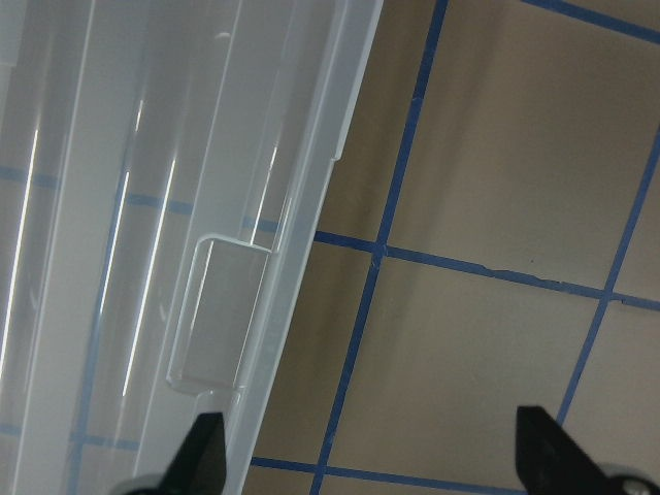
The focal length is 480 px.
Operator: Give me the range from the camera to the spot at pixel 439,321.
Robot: ~46.8 centimetres.
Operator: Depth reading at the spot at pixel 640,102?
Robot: ~43.7 centimetres.
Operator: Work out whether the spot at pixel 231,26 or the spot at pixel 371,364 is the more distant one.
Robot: The spot at pixel 371,364.
